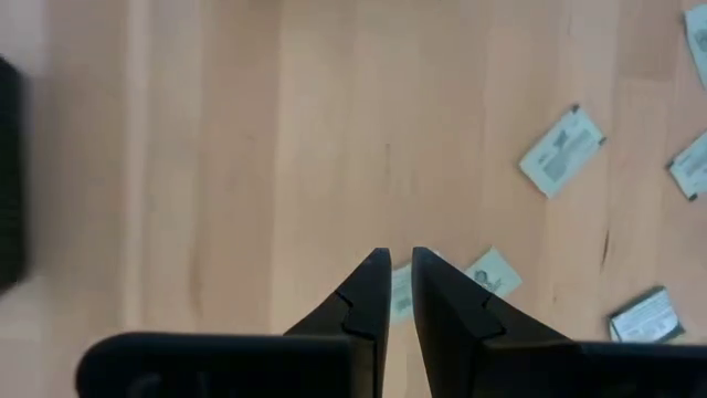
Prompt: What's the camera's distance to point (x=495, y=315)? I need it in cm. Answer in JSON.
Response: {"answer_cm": 6.5}

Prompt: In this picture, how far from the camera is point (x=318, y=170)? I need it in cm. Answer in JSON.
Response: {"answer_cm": 23.9}

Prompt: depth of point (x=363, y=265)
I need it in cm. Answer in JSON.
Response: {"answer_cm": 9.1}

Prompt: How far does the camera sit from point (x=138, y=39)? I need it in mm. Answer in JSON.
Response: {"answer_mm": 223}

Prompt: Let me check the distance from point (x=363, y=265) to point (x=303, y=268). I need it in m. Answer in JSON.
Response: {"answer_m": 0.157}

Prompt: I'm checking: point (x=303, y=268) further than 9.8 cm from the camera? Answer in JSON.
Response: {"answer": true}

